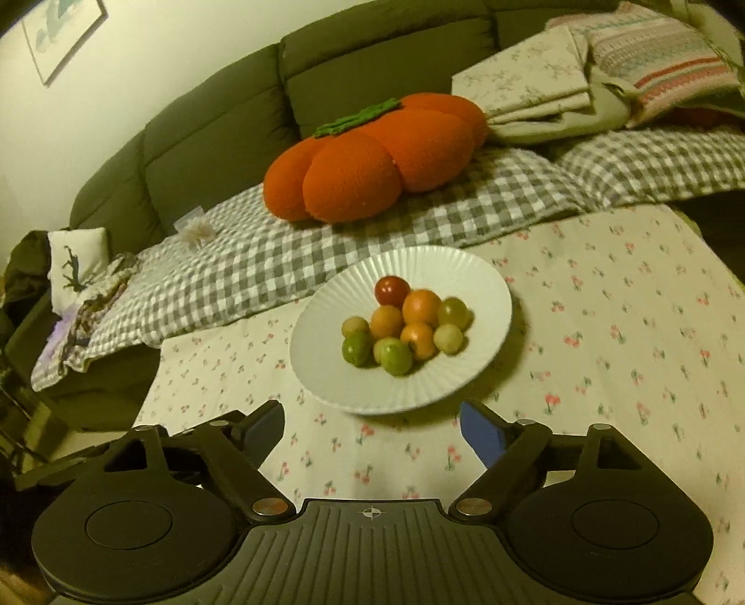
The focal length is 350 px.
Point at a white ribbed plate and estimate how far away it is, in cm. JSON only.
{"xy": [451, 272], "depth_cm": 35.8}
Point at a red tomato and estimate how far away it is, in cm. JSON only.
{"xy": [391, 291], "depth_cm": 34.9}
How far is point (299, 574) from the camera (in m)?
0.041
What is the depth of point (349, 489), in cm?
25.6
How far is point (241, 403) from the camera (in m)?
0.378
